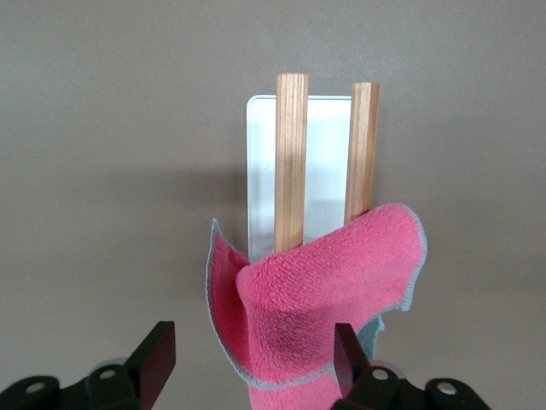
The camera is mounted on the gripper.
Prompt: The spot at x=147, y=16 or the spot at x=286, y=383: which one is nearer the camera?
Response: The spot at x=286, y=383

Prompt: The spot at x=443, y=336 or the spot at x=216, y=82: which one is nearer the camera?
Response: The spot at x=216, y=82

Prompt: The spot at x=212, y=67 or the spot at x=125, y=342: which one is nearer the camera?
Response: The spot at x=212, y=67

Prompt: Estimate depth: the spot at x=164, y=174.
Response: 0.290 m

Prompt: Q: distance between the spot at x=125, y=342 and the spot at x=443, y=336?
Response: 0.317 m

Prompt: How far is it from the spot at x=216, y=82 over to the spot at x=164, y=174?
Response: 0.091 m

